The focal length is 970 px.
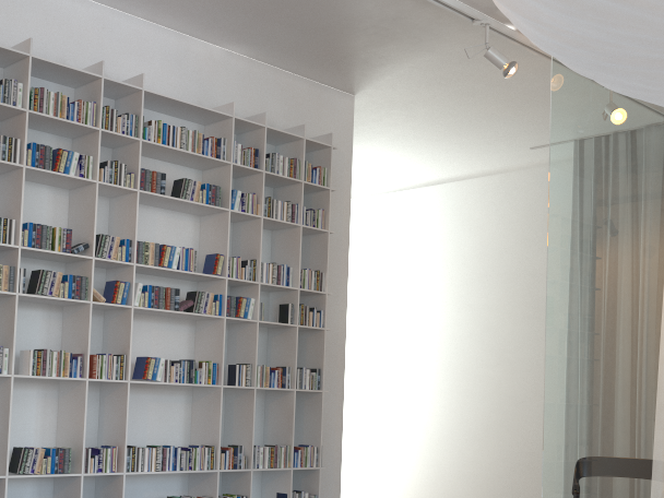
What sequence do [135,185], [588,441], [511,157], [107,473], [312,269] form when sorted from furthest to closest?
[511,157], [312,269], [135,185], [107,473], [588,441]

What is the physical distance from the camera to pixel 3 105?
390 cm

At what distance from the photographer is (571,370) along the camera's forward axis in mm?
2830

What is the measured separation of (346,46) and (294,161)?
2.04 ft

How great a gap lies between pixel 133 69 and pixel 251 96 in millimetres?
720

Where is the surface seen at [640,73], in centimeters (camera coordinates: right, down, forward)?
(44, -25, 140)

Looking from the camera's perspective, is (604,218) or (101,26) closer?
(604,218)

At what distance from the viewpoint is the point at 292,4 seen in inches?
176

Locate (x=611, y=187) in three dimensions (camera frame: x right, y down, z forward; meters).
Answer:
(0.81, -0.18, 2.83)

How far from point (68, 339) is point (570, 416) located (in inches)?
90.3

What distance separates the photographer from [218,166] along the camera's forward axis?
4.75 meters

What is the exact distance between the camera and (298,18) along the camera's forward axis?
4606mm

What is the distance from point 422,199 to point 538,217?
1.12 meters

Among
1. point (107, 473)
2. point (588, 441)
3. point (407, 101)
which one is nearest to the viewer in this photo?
point (588, 441)

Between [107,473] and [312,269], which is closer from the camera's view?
[107,473]

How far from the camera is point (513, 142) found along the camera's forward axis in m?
6.52

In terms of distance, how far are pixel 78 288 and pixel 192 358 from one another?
2.73 feet

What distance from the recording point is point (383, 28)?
470 centimetres

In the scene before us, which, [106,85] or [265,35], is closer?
[106,85]

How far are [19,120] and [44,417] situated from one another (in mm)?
1250

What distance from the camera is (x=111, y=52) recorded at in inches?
179

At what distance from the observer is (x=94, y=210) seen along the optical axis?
4141mm

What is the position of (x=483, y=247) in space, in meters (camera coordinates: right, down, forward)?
(1.13, -0.01, 7.23)
